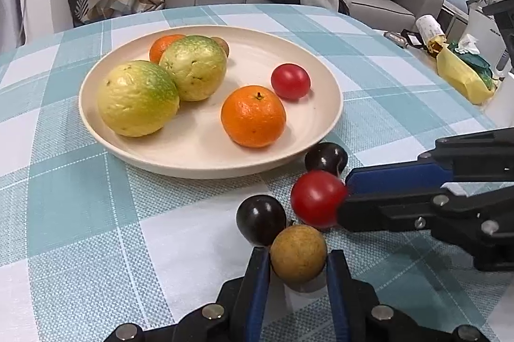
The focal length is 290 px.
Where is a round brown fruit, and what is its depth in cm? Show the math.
Pixel: (299, 249)
Edges: (288, 227), (308, 281)
Span in pixels = √((308 - 288)² + (281 - 227)²) = 58 px
Actual span ≈ 2.4 cm
Distance from the camera = focal length · actual span / span in pixels = 290 · 2.4 / 58 = 12.0 cm
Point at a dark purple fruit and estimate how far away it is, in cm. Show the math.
Pixel: (260, 215)
Edges: (244, 237), (276, 200)
Span in pixels = √((276 - 244)² + (237 - 200)²) = 49 px
Actual span ≈ 2.2 cm
Distance from the camera = focal length · actual span / span in pixels = 290 · 2.2 / 49 = 13.0 cm
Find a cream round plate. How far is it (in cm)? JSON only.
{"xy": [192, 147], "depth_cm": 17.1}
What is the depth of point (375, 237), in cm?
16.3
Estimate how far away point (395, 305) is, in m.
0.137
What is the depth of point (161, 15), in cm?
31.9
